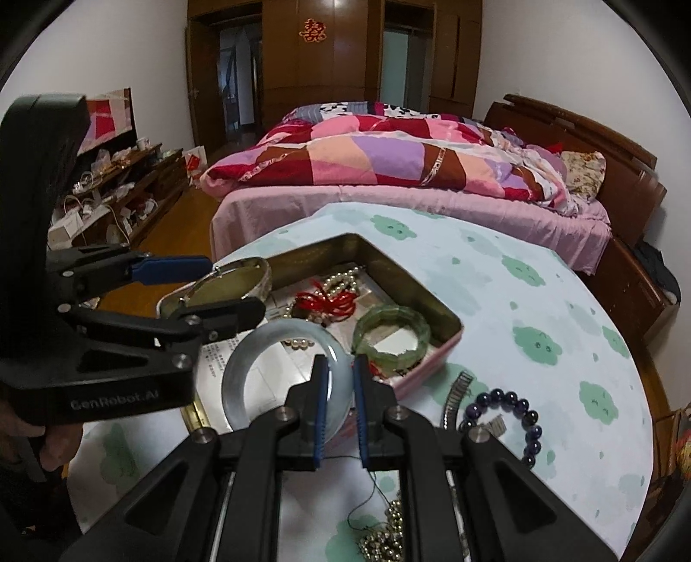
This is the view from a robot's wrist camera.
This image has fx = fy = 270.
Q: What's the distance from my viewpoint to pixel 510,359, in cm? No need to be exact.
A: The camera is separated from pixel 510,359 by 21cm.
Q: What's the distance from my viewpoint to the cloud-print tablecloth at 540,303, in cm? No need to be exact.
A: The camera is separated from the cloud-print tablecloth at 540,303 by 25cm.
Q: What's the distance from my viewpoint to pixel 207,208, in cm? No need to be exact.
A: The camera is separated from pixel 207,208 by 173cm.
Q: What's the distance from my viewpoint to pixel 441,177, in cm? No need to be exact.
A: The camera is separated from pixel 441,177 by 82cm.
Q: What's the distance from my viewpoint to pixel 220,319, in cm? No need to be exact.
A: The camera is separated from pixel 220,319 by 12cm.
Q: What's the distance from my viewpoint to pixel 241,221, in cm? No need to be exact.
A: The camera is separated from pixel 241,221 by 80cm.
